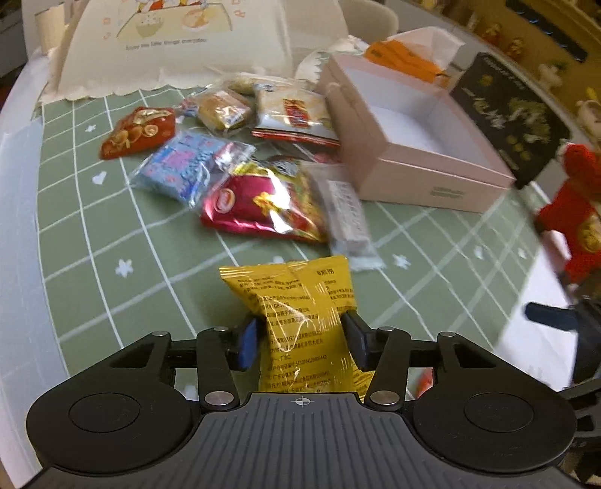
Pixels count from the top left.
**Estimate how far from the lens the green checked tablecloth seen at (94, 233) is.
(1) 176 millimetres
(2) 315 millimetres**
1

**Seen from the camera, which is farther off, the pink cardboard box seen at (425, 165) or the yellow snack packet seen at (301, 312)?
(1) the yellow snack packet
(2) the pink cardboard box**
2

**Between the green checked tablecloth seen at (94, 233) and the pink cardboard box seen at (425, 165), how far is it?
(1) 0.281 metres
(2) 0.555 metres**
1

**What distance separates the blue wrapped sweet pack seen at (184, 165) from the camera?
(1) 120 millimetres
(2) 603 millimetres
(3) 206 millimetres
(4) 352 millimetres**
3

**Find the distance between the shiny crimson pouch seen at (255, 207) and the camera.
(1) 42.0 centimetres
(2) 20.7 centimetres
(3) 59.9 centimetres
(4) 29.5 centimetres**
2

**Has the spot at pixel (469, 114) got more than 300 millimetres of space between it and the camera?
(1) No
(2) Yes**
2

